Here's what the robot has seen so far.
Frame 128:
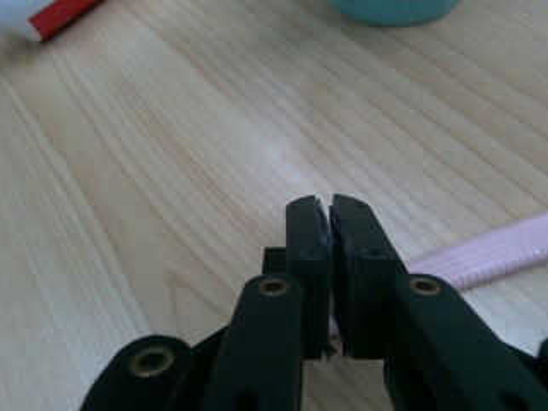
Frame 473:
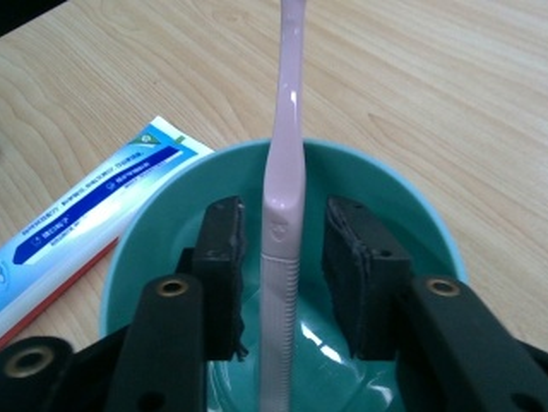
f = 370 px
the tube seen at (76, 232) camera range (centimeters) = 19.0
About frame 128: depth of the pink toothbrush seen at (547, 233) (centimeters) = 10.4
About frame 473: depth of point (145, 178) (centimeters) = 21.2
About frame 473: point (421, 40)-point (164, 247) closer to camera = point (164, 247)
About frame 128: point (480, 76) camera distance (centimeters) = 13.0
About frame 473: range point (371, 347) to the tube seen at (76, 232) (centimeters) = 16.8
